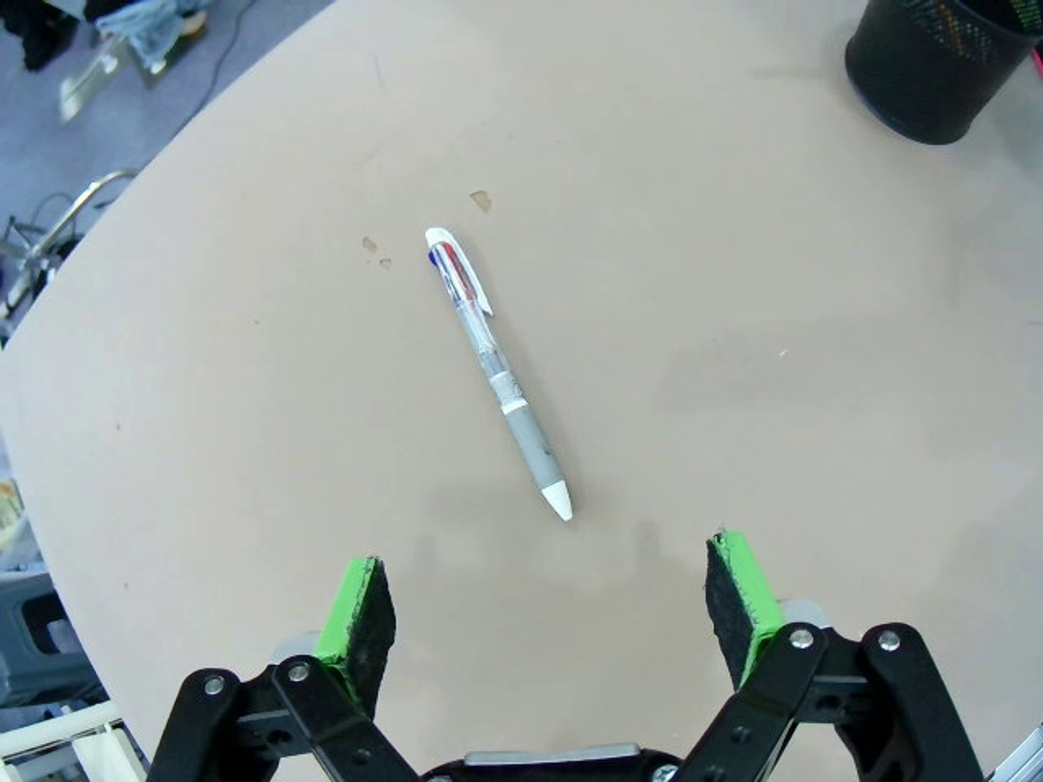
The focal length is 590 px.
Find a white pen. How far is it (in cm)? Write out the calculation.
Pixel: (497, 372)
Edge pixels: (435, 227), (570, 518)
Span in pixels = √((570 - 435)² + (518 - 227)²) = 321 px
Real span ≈ 14.2 cm
Distance from the camera = focal length · real span / span in pixels = 590 · 14.2 / 321 = 26.1 cm
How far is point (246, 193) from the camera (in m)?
0.290
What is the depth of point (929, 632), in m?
0.210
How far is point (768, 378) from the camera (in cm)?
23.6
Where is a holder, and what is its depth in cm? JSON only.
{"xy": [946, 67], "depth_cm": 17.2}
